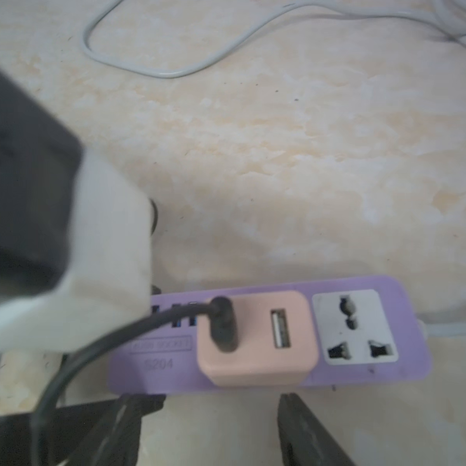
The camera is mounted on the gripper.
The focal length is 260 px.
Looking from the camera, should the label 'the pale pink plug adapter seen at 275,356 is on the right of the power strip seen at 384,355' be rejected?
yes
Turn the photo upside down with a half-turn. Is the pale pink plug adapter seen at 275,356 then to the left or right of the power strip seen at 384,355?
right
